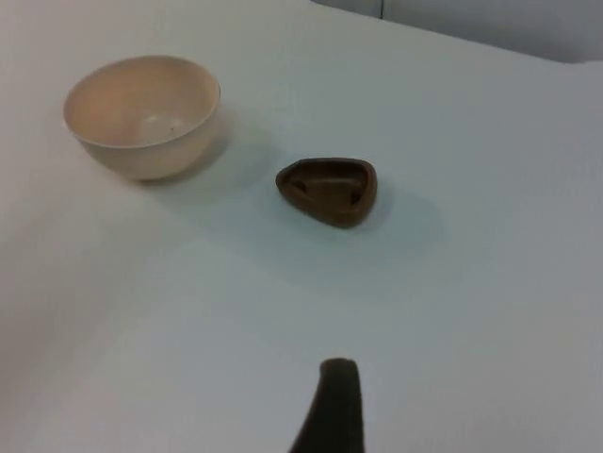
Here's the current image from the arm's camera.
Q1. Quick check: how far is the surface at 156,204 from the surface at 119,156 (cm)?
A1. About 6.2 centimeters

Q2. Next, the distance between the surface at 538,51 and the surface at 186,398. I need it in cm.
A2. About 59.6 centimeters

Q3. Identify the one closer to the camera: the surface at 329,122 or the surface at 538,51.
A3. The surface at 329,122

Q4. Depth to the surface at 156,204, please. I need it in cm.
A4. About 54.8 centimeters

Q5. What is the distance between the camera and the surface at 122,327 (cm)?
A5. About 45.6 centimeters

